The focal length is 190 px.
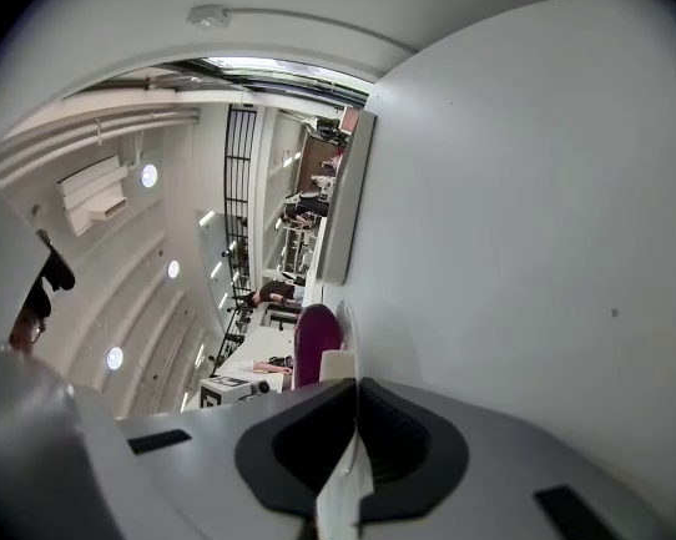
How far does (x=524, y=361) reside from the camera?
0.039m

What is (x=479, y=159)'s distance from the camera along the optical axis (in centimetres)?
7.5

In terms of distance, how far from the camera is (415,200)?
0.137m

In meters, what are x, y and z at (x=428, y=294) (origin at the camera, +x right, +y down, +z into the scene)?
(0.054, 0.015, 0.104)

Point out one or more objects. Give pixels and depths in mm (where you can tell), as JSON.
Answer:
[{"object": "eggplant", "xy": [317, 338], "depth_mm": 153}, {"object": "block", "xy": [338, 368]}]

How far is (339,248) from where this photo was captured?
0.302 meters

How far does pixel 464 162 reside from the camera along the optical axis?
86mm

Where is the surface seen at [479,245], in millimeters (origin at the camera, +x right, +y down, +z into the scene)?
(64, -13, 71)

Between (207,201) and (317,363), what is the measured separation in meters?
6.460

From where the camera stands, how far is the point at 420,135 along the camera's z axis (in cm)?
14.2

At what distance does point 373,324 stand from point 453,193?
12.8cm

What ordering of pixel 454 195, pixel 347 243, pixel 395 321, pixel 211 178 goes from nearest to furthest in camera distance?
pixel 454 195 → pixel 395 321 → pixel 347 243 → pixel 211 178

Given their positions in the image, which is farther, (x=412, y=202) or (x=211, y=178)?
(x=211, y=178)

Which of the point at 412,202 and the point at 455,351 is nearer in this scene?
the point at 455,351

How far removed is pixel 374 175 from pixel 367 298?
187 mm

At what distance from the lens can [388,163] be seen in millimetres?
216

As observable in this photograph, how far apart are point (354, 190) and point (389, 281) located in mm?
217

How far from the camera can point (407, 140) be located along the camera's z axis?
0.171 m
